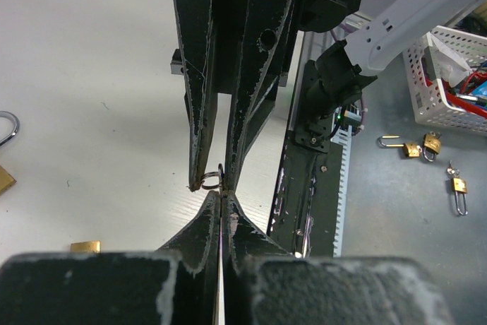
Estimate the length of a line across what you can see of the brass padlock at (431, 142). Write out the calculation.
True size ≈ 6.3 cm
Endpoints: (431, 131), (431, 161)
Size in the image = 161 - 131 = 30 px
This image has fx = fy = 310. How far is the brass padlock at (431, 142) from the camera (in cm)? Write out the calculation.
Distance from the camera = focal length * true size / size in the image = 310 * 6.3 / 30 = 65.1 cm
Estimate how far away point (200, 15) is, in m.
0.145
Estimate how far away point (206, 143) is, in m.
0.161
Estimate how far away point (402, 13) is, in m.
0.393
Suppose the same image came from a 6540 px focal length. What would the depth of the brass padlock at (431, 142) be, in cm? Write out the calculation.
Distance from the camera = focal length * true size / size in the image = 6540 * 6.3 / 30 = 1373.4 cm
